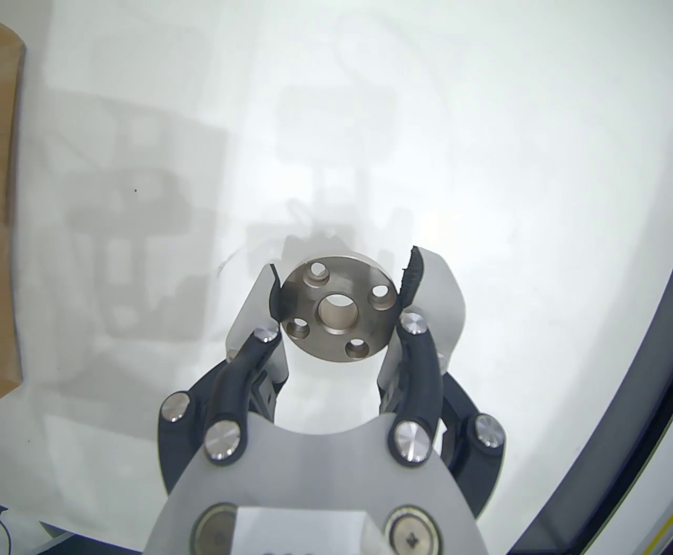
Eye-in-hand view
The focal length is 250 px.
Say the depth of the point at x=272, y=132. It's 14.6 cm away.
The point at x=439, y=212 and the round metal flange @ x=337, y=314: which one is nearer to the camera? the round metal flange @ x=337, y=314
Work out how far the point at x=375, y=192 is from the camera's viewpoint. 15.6 cm.
Find the depth of the point at x=146, y=206. Looks like 15.2 cm.
camera to the point at x=529, y=339 distance pls Roughly 18.2 cm.
Compare the depth of the point at x=383, y=233 and the point at x=568, y=452; which is closer to the camera? Pretty sure it's the point at x=383, y=233.
Distance from the point at x=568, y=452 to the round metal flange @ x=337, y=314? Around 29.3 cm.
